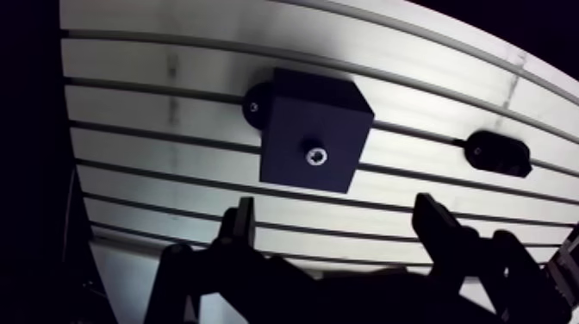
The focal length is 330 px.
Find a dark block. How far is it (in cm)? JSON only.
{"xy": [320, 115], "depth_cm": 23.2}
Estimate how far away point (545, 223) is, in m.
0.411
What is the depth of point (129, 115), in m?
0.306
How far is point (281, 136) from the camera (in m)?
0.241
